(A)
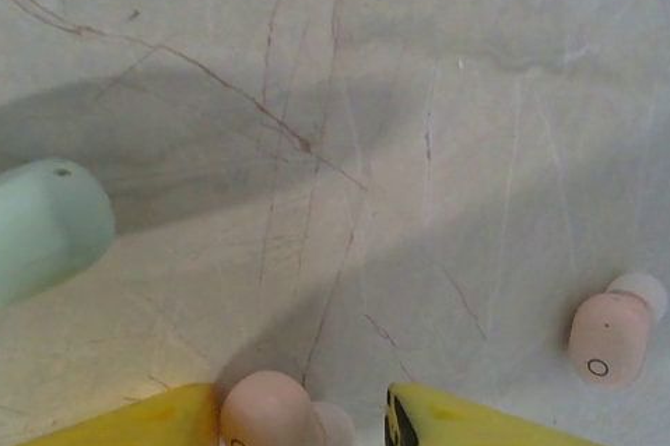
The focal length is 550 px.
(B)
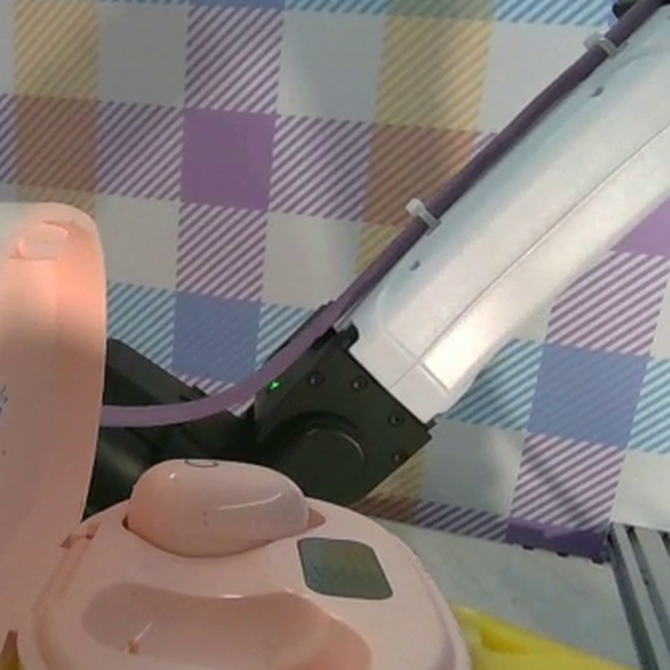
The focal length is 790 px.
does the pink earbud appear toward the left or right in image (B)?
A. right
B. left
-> B.
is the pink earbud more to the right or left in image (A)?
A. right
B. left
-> A.
